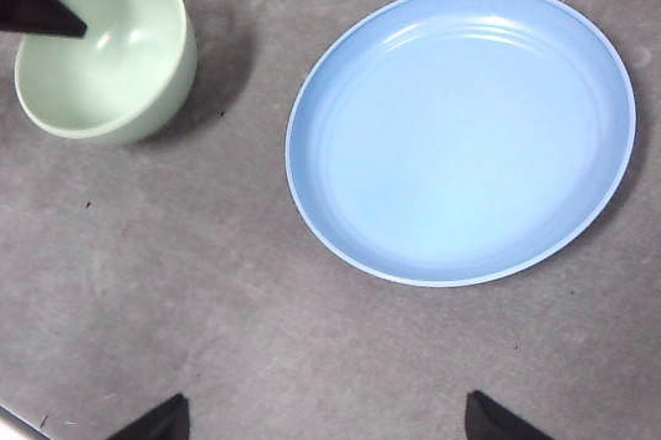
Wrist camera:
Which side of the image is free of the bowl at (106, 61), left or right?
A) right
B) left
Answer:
A) right
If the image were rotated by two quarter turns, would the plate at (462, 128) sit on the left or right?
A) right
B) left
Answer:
B) left
